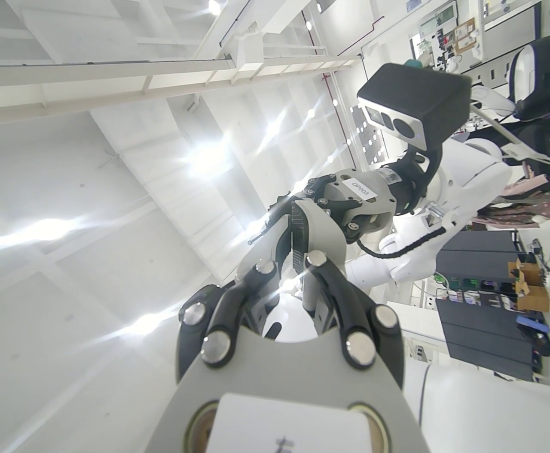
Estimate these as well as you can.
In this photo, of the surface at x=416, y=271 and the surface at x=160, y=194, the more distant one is the surface at x=160, y=194.
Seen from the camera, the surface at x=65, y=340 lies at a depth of 3.2 m.
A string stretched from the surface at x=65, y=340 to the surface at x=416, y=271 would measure 5.3 m.
